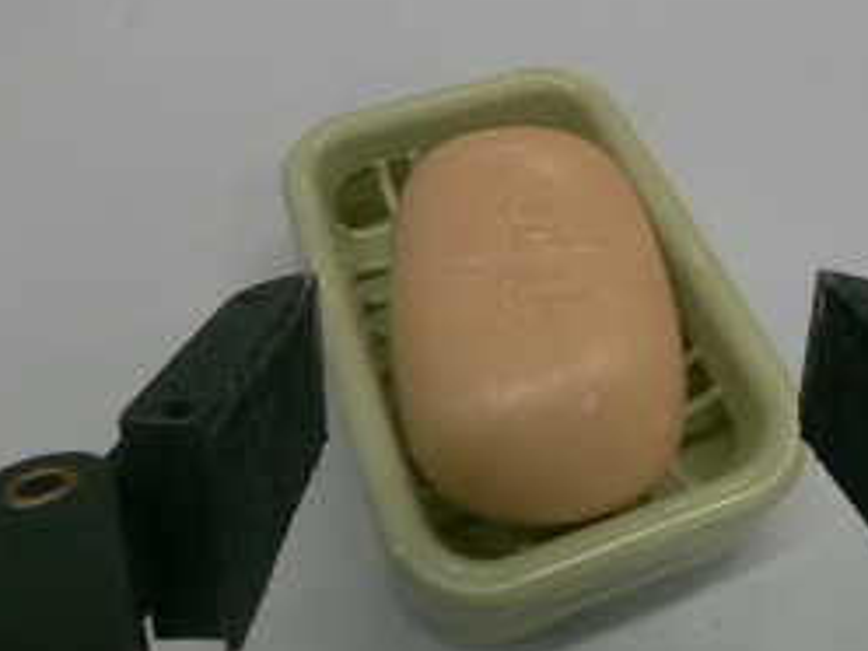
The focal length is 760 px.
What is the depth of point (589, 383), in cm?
13.1
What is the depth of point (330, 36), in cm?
24.7
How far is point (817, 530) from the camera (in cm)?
16.1
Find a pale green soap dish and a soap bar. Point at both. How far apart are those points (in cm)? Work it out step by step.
Pale green soap dish: pixel (495, 579), depth ≈ 12.6 cm
Soap bar: pixel (537, 358), depth ≈ 13.3 cm
Difference across the image ≈ 3.7 cm
Depth difference = 13.3 − 12.6 = 0.7 cm
Distance = √(difference across the image² + depth difference²) = √(3.7² + 0.7²) = 3.8 cm
